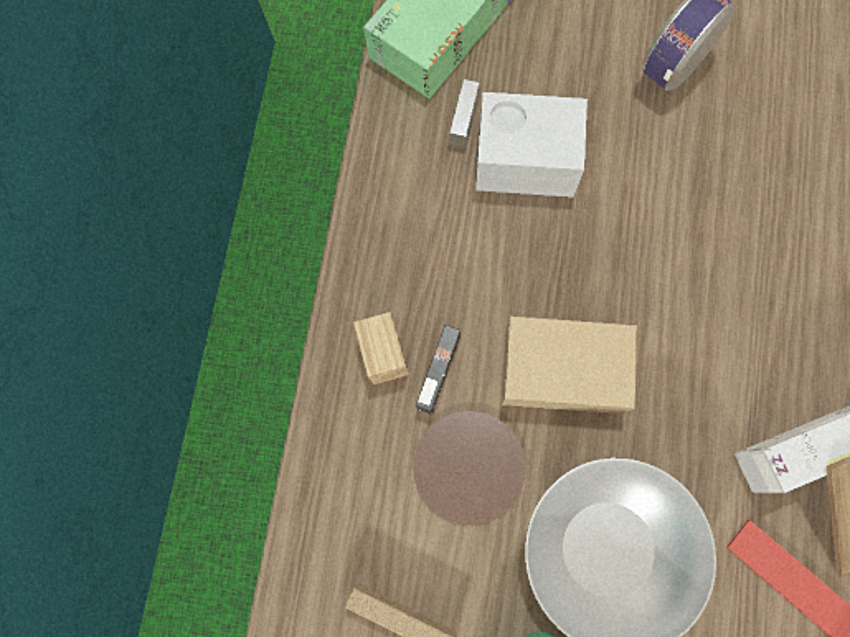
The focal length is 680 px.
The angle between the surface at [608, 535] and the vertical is 90°.
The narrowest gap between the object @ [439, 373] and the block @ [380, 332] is 0.7 inches.
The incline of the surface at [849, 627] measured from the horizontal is 0°.
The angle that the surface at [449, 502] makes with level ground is 0°.
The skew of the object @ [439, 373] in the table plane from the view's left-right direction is 70°.
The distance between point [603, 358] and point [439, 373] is 5.3 inches.
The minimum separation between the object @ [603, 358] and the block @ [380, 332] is 3.2 inches.
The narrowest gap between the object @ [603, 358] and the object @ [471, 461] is 0.5 inches.
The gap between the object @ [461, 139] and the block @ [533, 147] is 0.3 inches.
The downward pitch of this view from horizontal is 76°.
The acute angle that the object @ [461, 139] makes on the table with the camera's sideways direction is 76°.
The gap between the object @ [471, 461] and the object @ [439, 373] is 0.3 inches.
